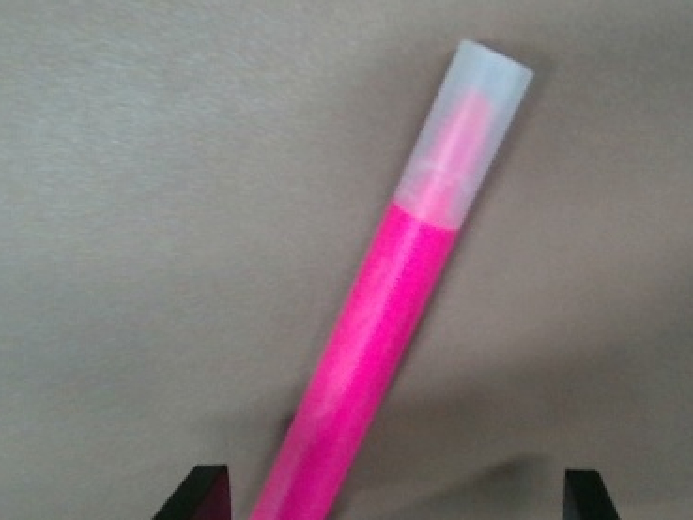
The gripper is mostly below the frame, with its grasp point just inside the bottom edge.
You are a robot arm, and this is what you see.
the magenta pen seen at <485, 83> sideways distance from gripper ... Right by 1.8 centimeters
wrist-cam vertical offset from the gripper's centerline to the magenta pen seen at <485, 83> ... Up by 9.2 centimeters
